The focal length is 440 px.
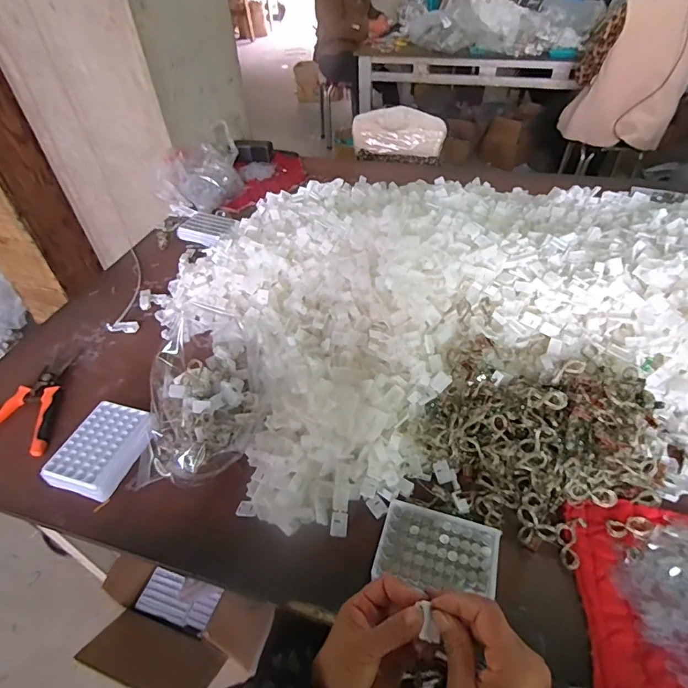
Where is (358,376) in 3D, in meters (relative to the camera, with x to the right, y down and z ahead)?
(0.020, 0.047, 0.623)

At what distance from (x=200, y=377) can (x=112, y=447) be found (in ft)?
0.485

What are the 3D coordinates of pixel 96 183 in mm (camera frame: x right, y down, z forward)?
(-735, -476, 1303)

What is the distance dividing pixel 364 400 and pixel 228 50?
1.307m

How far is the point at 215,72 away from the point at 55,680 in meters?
1.607

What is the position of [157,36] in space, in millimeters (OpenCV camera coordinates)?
(-445, -735, 1048)

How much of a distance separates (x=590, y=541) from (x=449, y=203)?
58.0 centimetres

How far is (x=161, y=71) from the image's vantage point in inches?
41.93

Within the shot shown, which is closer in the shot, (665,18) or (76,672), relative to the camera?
(76,672)

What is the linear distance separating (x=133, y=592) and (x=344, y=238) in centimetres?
90.6

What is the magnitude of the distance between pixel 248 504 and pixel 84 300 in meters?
0.611

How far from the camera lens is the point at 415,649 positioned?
359 mm

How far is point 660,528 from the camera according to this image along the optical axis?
51.9cm

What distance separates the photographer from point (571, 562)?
491mm

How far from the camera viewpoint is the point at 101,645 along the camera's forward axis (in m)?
0.887

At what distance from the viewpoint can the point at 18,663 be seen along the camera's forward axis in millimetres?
1062

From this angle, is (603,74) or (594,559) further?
(603,74)

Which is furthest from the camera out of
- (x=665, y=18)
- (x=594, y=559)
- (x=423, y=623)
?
(x=665, y=18)

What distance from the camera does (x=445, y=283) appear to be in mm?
654

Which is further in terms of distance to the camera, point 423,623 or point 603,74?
point 603,74

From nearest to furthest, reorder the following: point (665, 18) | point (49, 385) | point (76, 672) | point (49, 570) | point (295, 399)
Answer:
point (295, 399) < point (49, 385) < point (76, 672) < point (49, 570) < point (665, 18)

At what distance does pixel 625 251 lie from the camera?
2.323 feet

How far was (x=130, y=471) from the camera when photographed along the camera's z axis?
60.7 centimetres
